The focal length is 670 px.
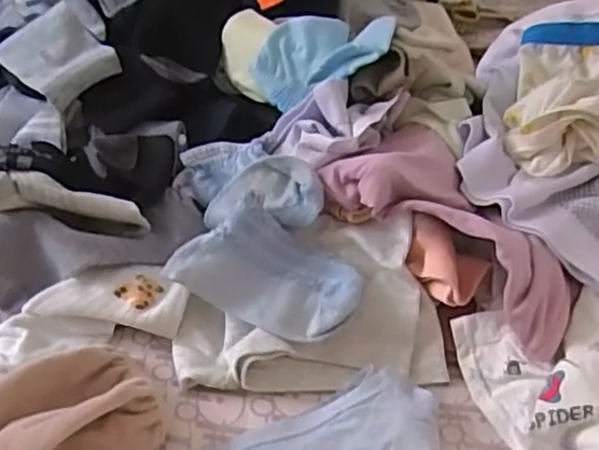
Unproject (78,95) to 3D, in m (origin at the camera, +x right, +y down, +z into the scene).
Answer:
(-0.200, -0.117, 0.598)

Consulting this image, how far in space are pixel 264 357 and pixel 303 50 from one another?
0.268 m

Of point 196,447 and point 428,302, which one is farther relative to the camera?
point 428,302

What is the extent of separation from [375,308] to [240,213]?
0.377ft

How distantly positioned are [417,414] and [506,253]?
11.7 centimetres

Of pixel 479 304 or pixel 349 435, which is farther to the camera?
pixel 479 304

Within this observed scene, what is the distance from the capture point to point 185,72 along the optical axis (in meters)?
0.604

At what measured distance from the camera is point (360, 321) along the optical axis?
467mm

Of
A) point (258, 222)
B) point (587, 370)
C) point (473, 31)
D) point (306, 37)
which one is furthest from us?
point (473, 31)

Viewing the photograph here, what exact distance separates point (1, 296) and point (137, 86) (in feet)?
0.762

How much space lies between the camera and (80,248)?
1.547ft

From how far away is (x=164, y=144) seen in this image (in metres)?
0.568

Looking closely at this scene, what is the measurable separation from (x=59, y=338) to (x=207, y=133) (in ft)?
0.759

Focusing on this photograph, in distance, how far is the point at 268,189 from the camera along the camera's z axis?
49.1 cm

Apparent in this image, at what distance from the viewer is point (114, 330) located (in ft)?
1.580

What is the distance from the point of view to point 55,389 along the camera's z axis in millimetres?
415

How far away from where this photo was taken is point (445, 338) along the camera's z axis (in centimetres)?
46.9

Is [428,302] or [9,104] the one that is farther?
[9,104]

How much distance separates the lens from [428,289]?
47.2 cm

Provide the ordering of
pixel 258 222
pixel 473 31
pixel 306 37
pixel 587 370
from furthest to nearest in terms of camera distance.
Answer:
pixel 473 31
pixel 306 37
pixel 258 222
pixel 587 370

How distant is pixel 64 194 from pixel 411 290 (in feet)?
0.845

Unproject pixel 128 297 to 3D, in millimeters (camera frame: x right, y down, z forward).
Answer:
(-121, 51, 471)

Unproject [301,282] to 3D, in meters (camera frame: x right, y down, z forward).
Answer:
(0.001, 0.041, 0.474)
